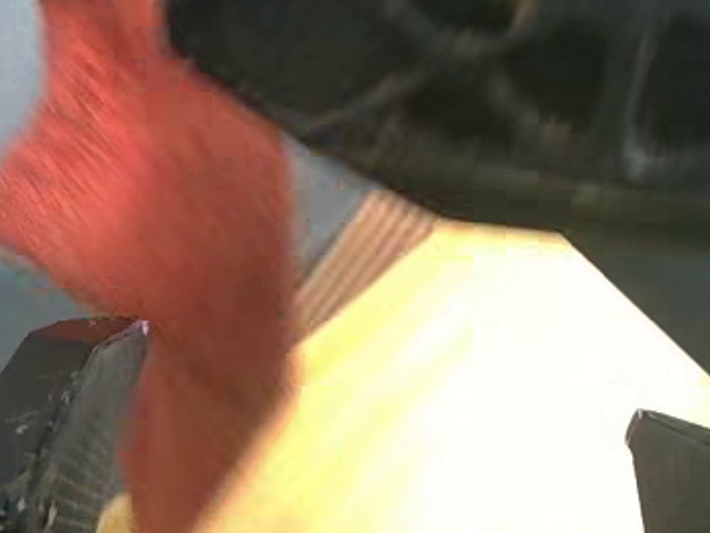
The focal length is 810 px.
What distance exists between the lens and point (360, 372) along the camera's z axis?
375 millimetres

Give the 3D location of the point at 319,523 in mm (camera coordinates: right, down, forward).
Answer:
(-14, 99, 302)

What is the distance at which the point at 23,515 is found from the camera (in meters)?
0.058

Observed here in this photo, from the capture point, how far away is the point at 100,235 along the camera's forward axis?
100 millimetres

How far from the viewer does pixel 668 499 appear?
3.63 inches

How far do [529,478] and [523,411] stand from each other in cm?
4.1

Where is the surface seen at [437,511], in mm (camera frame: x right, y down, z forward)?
(35, 103, 331)

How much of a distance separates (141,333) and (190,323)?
1.8 cm

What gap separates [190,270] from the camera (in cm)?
10.0

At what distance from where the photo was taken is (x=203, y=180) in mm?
96

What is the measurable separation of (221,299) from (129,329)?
18 millimetres

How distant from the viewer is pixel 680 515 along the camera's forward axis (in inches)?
3.50

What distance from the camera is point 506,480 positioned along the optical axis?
360 millimetres

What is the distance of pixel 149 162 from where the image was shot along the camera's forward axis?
97 mm

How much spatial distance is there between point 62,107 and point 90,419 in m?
0.043

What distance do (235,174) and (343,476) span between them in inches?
9.80

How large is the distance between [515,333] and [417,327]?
62 millimetres

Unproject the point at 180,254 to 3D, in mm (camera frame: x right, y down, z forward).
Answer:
(-21, -1, 99)
